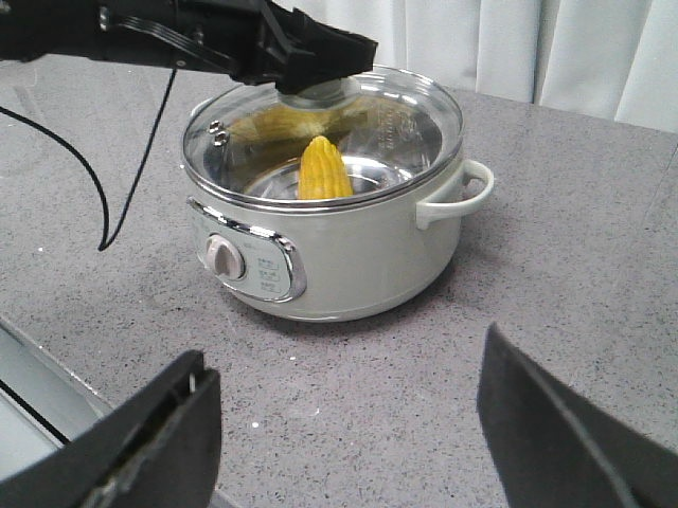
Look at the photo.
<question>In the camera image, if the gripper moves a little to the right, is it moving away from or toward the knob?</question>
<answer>away from</answer>
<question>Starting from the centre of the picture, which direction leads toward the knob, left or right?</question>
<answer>left</answer>
